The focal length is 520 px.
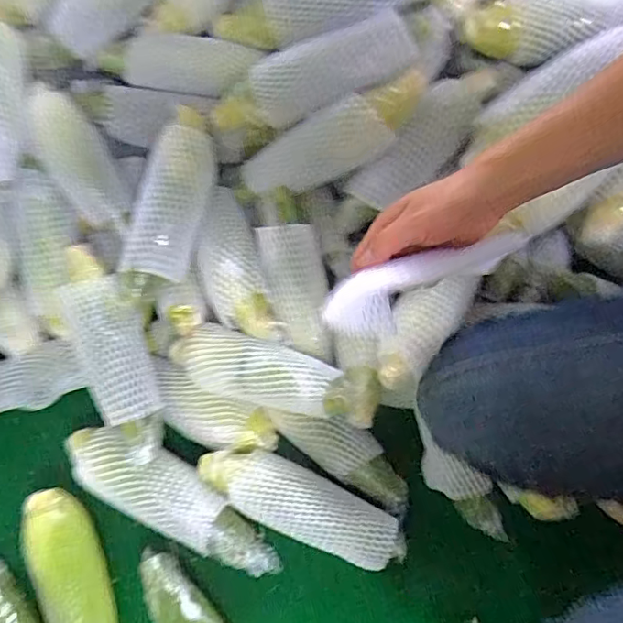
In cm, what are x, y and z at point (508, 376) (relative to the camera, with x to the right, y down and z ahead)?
(13.6, 4.5, 36.5)

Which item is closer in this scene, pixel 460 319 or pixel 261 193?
pixel 460 319

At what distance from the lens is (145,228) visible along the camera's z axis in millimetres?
580

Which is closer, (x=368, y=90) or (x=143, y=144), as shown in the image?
(x=368, y=90)

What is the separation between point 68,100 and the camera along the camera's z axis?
0.626 meters

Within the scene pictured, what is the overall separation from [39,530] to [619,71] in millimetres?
685

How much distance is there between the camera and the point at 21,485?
2.249 feet

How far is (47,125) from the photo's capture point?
603 mm

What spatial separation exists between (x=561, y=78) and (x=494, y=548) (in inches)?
20.48

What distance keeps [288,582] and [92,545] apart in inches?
8.71

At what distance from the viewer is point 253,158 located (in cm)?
63.0

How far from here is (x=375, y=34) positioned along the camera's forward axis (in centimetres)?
56.2

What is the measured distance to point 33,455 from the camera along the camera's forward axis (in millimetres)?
696

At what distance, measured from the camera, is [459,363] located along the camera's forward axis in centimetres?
37.7

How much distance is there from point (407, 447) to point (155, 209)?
40.5 centimetres

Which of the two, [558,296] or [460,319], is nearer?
[460,319]

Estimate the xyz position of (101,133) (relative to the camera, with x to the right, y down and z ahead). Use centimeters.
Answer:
(-25.7, -21.8, 62.9)

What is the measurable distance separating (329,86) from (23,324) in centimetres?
47.2

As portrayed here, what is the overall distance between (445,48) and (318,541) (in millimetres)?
565

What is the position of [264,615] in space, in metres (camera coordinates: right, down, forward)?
(-0.053, 0.337, 0.581)

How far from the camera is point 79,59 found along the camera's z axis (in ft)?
2.077
